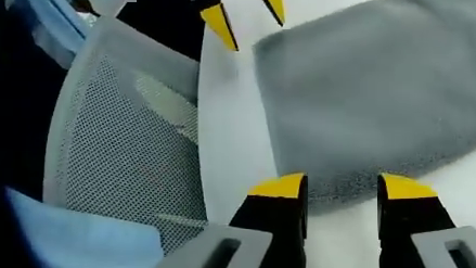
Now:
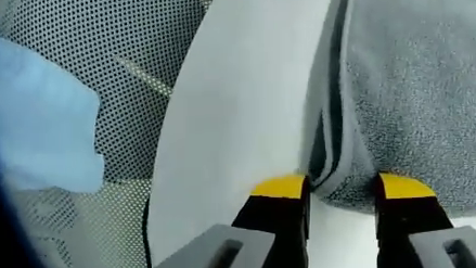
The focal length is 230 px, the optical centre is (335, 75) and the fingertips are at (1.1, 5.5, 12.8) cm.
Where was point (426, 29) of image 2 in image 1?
[321, 73]
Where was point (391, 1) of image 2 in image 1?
[288, 67]
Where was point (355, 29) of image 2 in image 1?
[275, 108]
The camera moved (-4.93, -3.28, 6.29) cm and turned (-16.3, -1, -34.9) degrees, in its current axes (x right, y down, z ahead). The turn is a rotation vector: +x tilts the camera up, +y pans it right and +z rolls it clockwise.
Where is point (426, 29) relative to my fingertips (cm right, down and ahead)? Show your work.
In image 1: (321, 73)
Lens distortion: small
With the camera's turn undone = (321, 73) rotated by (16.3, 1, 34.9) degrees = (348, 3)
Parallax in x = 348 - 426 = -78 px
Pixels from centre = 348 - 335 = 13 px
Depth = (focal length · move right - pixels from centre · move ahead) / parallax = (230 · (-4.93) - 13 · 6.29) / (-78) = (-1133.9 - 81.77) / (-78) = -1215.67 / (-78) = 15.6 cm
Right of the camera ≈ 6.6 cm
Down from the camera ≈ -3.3 cm
Offset = (right, down, depth) - fingertips = (6.6, -3.3, 15.6) - (1.1, 5.5, 12.8) = (5.5, -8.8, 2.8) cm
Between the fingers? no
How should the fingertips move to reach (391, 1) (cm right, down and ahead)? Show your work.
In image 1: (288, 67)
Lens distortion: small
With the camera's turn undone = (288, 67) rotated by (16.3, 1, 34.9) degrees = (323, -23)
Parallax in x = 323 - 391 = -68 px
Pixels from centre = 323 - 335 = -12 px
Depth = (focal length · move right - pixels from centre · move ahead) / parallax = (230 · (-4.93) - (-12) · 6.29) / (-68) = (-1133.9 - (-75.48)) / (-68) = -1058.42 / (-68) = 15.6 cm
Right of the camera ≈ 4.1 cm
Down from the camera ≈ -5.3 cm
Offset = (right, down, depth) - fingertips = (4.1, -5.3, 15.6) - (1.1, 5.5, 12.8) = (3.0, -10.8, 2.8) cm
Between the fingers? no
